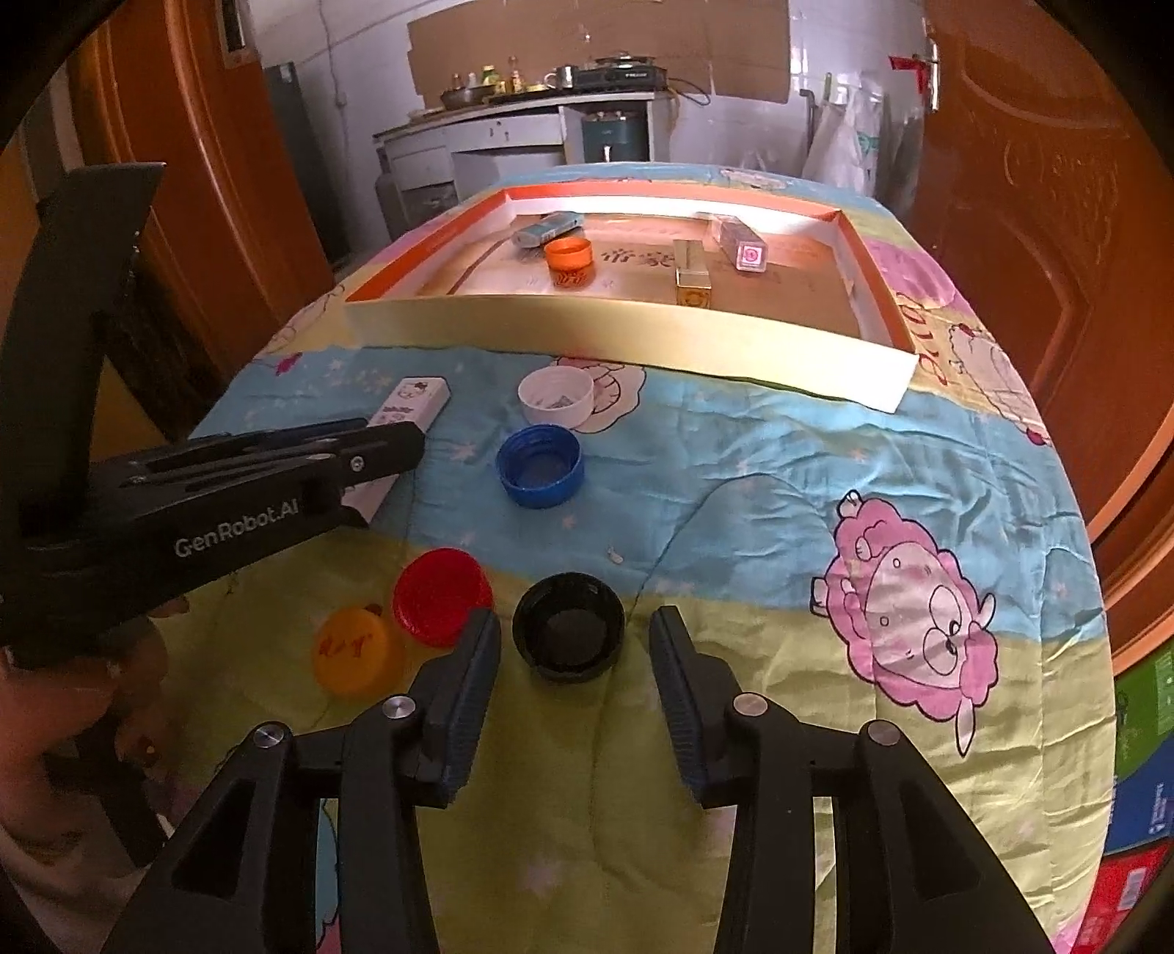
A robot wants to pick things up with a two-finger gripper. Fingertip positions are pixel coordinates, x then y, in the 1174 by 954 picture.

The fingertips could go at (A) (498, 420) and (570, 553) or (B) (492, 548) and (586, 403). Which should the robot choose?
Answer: A

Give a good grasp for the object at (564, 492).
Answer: [[473, 489], [612, 454]]

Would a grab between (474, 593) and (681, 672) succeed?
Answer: No

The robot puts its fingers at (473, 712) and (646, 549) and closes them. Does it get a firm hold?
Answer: Yes

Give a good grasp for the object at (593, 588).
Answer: [[482, 662], [656, 602]]

